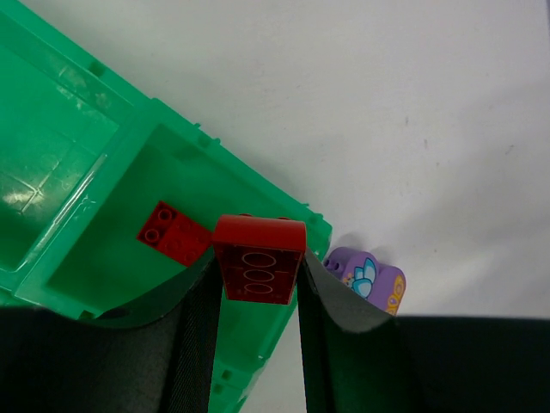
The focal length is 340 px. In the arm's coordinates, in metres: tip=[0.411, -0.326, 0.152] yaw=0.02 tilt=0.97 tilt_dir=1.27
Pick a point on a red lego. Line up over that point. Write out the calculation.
Red lego: pixel (260, 251)
Spot straight below the gripper: (260, 248)
Offset right in the image ≈ -0.012 m
Offset up in the image ≈ 0.003 m
Image right, in the arm's axes = (cos(yaw), sin(yaw)) = (cos(0.02), sin(0.02)) = (1.000, 0.020)
Image up, in the arm's axes = (-sin(yaw), cos(yaw)) = (-0.020, 1.000)
Move = offset right · image right + offset up · image up = -0.012 · (1.000, 0.020) + 0.003 · (-0.020, 1.000) = (-0.012, 0.003) m
New position = tip + move = (0.411, -0.326) + (-0.012, 0.003) = (0.399, -0.323) m
Length of the move = √((-0.012)² + 0.003²) = 0.012 m
Lined up already (within 0.02 m)? 0.012 < 0.02, so yes
